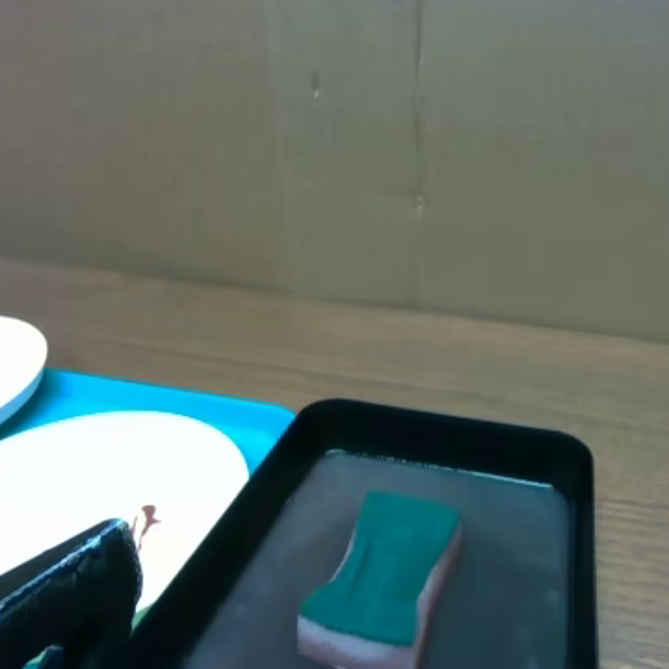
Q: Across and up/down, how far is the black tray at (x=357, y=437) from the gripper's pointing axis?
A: 1.8 inches left, 6.5 inches down.
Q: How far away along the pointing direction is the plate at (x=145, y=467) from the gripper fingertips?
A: 9.4 inches.
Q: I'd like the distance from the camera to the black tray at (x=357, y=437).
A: 16.1 inches.
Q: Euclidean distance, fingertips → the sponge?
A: 7.7 inches.
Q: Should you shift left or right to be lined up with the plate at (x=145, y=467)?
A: Left.
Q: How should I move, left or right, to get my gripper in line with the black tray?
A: Left.
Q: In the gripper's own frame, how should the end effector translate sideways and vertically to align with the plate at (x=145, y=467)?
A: 7.0 inches left, 6.5 inches down.
